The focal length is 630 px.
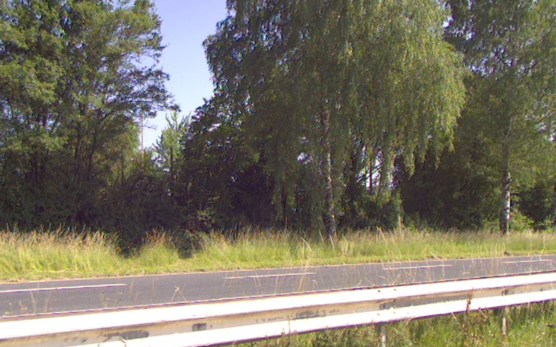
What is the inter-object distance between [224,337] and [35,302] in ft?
28.9

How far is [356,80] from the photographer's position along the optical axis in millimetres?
25304

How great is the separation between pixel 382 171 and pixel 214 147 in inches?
434

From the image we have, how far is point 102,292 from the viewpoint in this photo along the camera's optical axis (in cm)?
1407

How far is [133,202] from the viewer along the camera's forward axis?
30.0 metres

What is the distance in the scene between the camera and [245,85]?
87.9 ft

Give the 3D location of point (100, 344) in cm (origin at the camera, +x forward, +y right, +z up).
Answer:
(381, -112, -104)

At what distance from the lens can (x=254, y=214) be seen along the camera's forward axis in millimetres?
35797

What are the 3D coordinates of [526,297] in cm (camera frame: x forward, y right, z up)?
(747, 269, -134)

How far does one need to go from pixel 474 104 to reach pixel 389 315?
3368cm

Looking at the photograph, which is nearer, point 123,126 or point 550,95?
point 123,126

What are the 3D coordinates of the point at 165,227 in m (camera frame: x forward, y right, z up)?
(30.18, -5.57, -2.52)

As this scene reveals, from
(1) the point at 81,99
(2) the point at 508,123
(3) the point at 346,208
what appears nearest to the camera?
(1) the point at 81,99

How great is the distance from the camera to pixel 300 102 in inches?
1008

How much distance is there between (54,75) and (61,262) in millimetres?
8896

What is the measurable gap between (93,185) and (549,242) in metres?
24.1

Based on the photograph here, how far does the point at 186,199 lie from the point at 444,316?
26524mm

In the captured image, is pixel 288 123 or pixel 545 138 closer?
pixel 288 123

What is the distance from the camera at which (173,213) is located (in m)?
31.5

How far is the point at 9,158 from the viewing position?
24919 millimetres

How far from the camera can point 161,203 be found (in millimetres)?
32212

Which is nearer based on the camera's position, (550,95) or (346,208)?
(550,95)

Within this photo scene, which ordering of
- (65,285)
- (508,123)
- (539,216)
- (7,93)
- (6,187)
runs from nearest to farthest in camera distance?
(65,285)
(7,93)
(6,187)
(508,123)
(539,216)
